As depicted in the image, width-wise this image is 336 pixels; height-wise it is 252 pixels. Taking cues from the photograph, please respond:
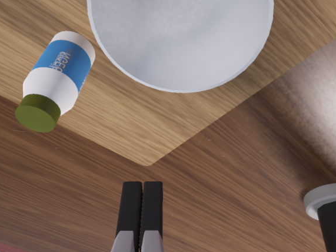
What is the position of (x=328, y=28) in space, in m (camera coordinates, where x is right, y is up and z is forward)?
(0.135, 0.082, 0.239)

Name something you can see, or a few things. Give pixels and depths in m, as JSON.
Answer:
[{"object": "bottle", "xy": [55, 81], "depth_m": 0.226}, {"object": "bowl", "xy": [181, 31], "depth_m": 0.251}]

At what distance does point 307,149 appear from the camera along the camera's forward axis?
0.359 m

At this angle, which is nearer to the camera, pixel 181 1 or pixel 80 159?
pixel 181 1

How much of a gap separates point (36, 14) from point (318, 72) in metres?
0.266

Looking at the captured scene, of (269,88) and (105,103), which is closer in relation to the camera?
(269,88)

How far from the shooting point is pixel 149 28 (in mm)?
252

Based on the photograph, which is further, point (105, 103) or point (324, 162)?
point (324, 162)

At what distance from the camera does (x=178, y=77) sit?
0.868 feet

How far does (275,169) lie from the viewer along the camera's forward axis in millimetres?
398

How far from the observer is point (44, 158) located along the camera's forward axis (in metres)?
0.437

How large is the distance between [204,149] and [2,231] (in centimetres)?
60.5

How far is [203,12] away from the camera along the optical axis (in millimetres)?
236

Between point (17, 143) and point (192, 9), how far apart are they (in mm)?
320

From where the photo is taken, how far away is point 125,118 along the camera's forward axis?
1.149 feet

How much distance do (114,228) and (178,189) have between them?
23.4cm

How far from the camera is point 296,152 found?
365 mm

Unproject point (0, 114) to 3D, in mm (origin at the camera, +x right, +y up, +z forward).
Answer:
(-213, 15, 369)
